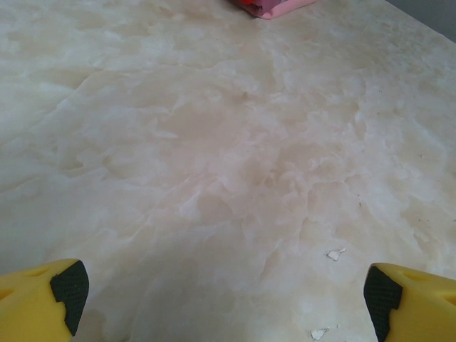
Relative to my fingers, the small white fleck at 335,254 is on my right.
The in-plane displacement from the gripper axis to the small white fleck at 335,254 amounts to 74 millimetres to the right and 61 millimetres down.
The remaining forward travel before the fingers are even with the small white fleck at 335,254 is 77 millimetres.
